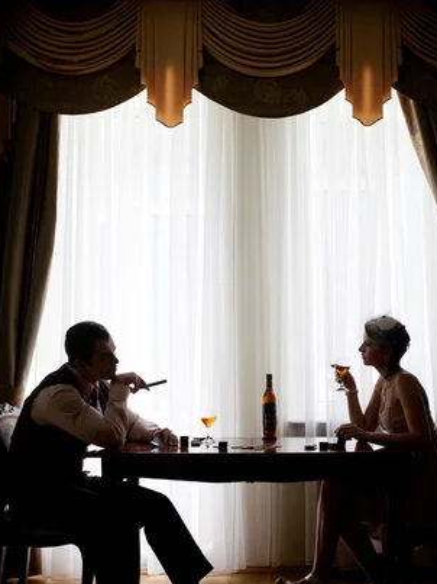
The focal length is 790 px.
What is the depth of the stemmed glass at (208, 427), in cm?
305.3
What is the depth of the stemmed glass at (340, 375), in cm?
327.0
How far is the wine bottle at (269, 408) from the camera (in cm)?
320.5
